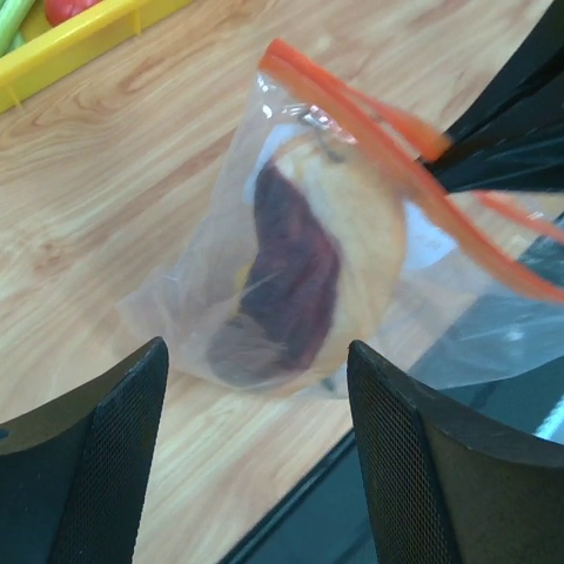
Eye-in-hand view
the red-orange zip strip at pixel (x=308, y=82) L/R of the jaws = Right.
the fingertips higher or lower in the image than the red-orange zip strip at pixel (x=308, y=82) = Lower.
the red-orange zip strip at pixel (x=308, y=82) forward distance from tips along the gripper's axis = 8.2 cm.
